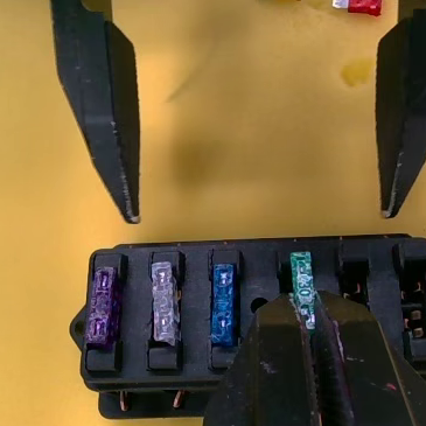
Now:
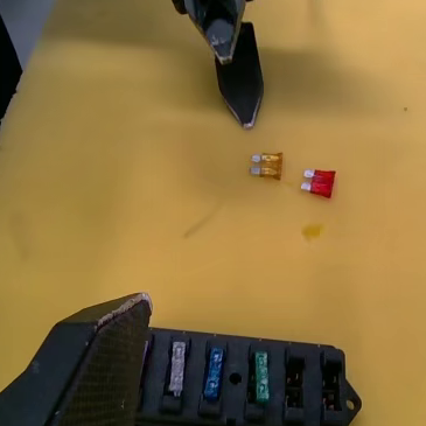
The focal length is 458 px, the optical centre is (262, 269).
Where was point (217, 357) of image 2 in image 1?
[226, 278]
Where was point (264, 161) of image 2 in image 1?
out of view
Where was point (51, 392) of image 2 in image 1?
on the gripper
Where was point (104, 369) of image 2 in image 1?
on the gripper
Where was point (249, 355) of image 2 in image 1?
[277, 266]
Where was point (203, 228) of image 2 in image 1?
[195, 87]
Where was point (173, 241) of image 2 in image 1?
[153, 111]
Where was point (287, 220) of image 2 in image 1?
[317, 58]
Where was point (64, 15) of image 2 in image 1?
out of view
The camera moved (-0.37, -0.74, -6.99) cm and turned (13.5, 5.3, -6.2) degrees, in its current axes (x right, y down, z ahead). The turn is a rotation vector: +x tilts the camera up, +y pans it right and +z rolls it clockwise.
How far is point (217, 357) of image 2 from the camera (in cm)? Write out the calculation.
Same point in image 1: (226, 278)
Lens distortion: small
Corrected for the turn = (226, 278) rotated by (-13.5, -5.3, 6.2) degrees = (174, 383)
Disparity in x = 174 - 217 = -43 px
Pixels from centre = 174 - 262 = -88 px
Depth = (focal length · move right - pixels from centre · move ahead) / disparity = (458 · (-0.37) - (-88) · (-6.99)) / (-43) = (-169.46 - 615.12) / (-43) = -784.58 / (-43) = 18.2 cm
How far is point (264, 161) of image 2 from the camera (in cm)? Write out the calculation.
Same point in image 1: out of view, so can't triangulate
Depth ≈ 26.3 cm
